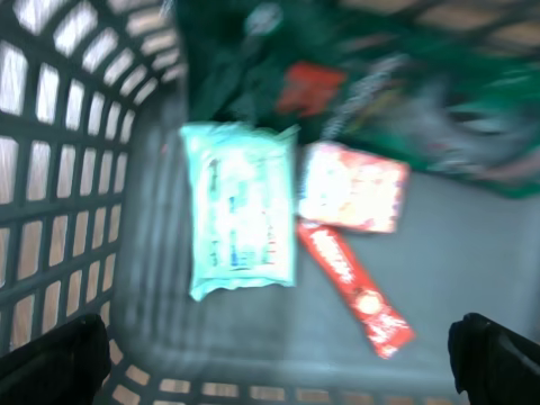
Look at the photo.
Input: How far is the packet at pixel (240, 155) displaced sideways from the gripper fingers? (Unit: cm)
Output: 3.0 cm to the left.
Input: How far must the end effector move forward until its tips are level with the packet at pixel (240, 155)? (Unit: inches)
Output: 6.8 in.
